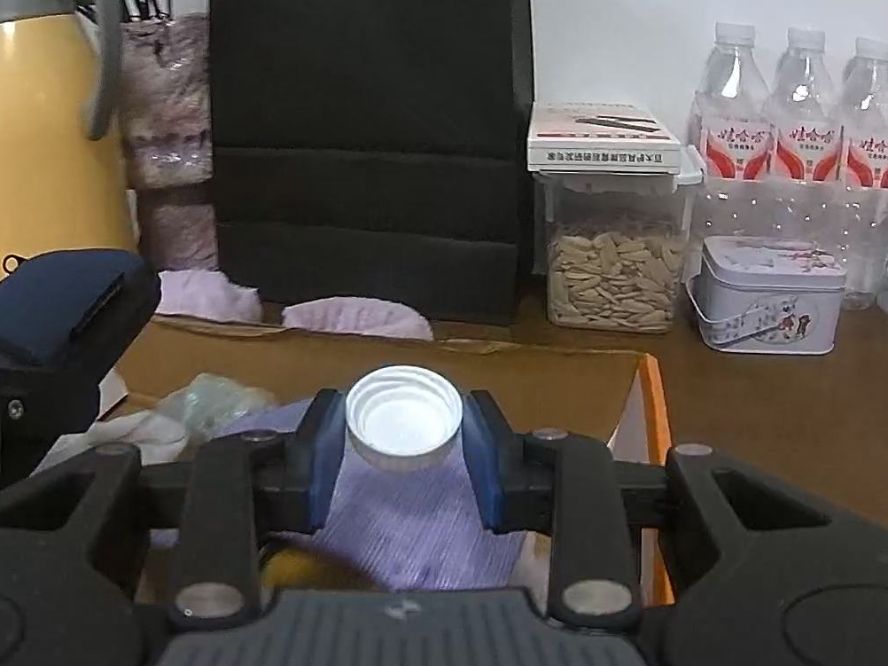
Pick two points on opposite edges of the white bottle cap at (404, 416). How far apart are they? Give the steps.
Physical size ~ 2.3 cm
Opposite edges: (404, 365), (404, 471)
Size in the image = 471 - 365 = 106 px
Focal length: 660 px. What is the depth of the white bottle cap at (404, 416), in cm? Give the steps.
Depth = focal length * physical size / size in the image = 660 * 2.3 / 106 = 14.3 cm
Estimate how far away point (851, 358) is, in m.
0.40
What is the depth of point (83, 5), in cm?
43.6
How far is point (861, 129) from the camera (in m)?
0.43
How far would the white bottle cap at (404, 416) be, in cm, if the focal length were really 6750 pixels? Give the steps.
Depth = focal length * physical size / size in the image = 6750 * 2.3 / 106 = 146.5 cm
